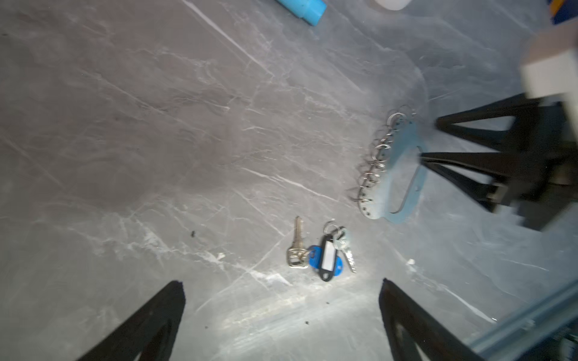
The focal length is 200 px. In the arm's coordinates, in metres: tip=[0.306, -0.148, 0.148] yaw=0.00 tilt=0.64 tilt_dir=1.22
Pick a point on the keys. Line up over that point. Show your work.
Keys: pixel (327, 254)
Where the gripper would land: (249, 243)
Gap right in the image ≈ 0.093 m
Gap up in the image ≈ -0.016 m
Image right, in the arm's axes = (cos(yaw), sin(yaw)) = (cos(0.00), sin(0.00)) = (1.000, 0.000)
Image up, in the arm's axes = (-sin(yaw), cos(yaw)) = (0.000, 1.000)
Move = gap right × image right + gap up × image up = 0.093 × (1.000, 0.000) + (-0.016) × (0.000, 1.000) = (0.093, -0.016) m
Target = tip + move = (0.306, -0.148) + (0.093, -0.016) = (0.399, -0.164) m
Distance to move = √(0.093² + (-0.016)²) = 0.094 m
Lined up before moving (within 0.02 m)? 0.094 ≥ 0.02, so no
